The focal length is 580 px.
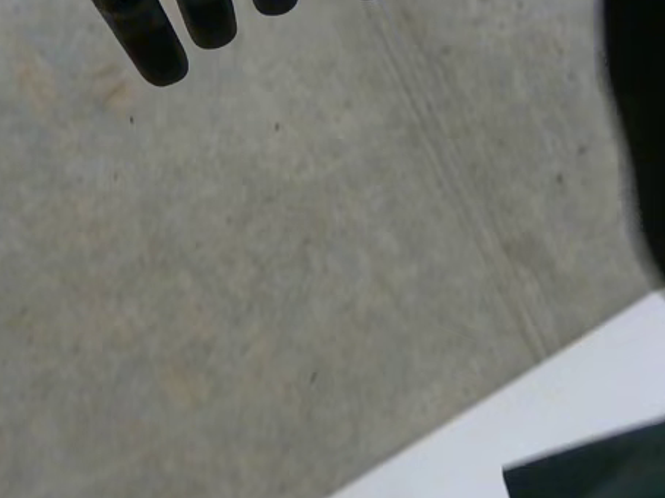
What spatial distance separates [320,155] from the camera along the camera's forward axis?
526 mm

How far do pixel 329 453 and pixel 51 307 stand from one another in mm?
268

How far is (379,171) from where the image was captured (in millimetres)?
531

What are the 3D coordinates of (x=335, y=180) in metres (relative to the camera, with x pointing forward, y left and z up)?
(0.528, -0.003, 0.064)

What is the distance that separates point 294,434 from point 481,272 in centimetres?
22.7

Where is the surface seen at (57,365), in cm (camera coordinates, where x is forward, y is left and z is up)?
(50.4, 22.7, -9.7)

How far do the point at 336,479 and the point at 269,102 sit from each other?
0.343 meters

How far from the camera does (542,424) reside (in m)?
0.461

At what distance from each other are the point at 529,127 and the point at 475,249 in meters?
0.135

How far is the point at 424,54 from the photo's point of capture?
53.7 cm

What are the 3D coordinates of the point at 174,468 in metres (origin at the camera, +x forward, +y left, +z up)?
(0.513, 0.133, -0.186)

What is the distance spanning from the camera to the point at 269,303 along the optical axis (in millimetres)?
521

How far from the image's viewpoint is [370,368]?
1.735ft

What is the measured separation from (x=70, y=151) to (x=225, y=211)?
13.8 cm

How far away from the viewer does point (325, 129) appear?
1.729ft

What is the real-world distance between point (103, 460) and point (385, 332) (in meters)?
0.261

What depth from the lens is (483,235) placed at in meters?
0.547

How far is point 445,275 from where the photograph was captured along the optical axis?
1.773 feet
